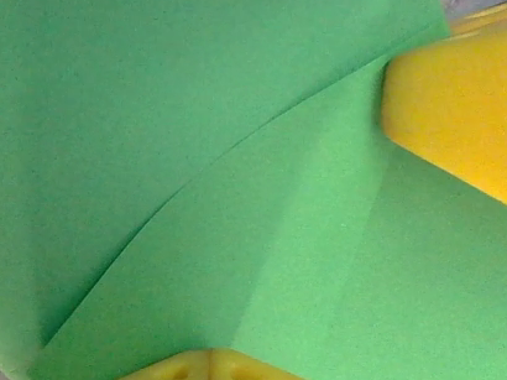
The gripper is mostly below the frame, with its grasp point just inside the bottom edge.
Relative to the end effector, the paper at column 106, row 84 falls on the left.
